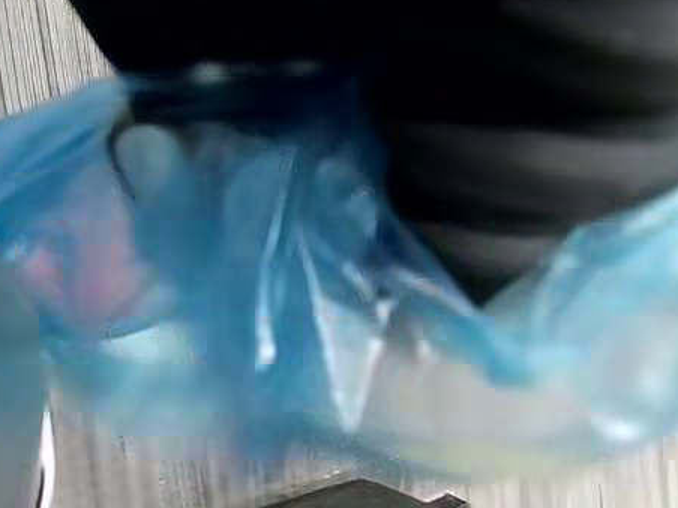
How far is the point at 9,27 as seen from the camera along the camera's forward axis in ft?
1.647

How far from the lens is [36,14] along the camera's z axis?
1.697ft

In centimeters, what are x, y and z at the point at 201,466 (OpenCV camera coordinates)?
(-17.6, 27.3, 54.4)

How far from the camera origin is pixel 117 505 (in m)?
0.489

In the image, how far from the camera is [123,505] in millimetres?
493

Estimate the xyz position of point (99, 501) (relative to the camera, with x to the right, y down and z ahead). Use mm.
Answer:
(-277, 285, 480)

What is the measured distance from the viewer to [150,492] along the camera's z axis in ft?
1.671

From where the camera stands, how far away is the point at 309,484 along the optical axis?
61.5cm

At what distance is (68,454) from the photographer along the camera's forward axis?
1.546ft

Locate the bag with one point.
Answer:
(273, 309)

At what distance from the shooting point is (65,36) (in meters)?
0.529
